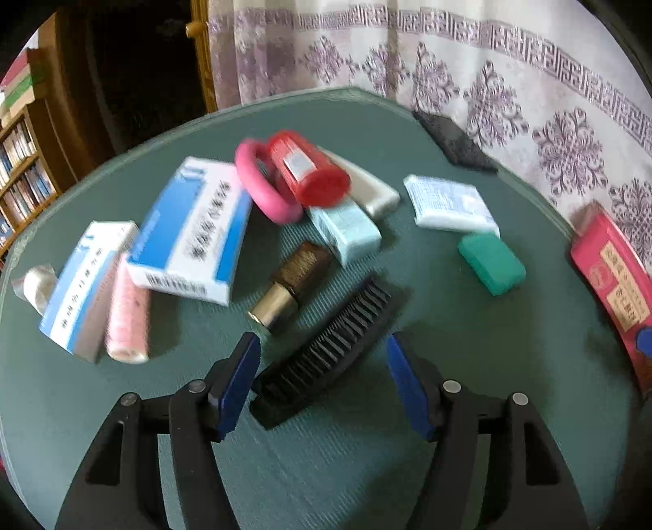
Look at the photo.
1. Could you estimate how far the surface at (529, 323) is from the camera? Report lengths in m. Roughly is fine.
around 0.13 m
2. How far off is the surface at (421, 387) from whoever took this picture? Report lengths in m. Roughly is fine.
around 0.07 m
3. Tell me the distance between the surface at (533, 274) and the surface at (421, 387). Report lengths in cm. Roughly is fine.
around 17 cm
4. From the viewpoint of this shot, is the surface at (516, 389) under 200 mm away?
yes
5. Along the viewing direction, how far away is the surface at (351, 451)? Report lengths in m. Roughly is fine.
around 0.10 m
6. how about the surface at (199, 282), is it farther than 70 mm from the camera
yes
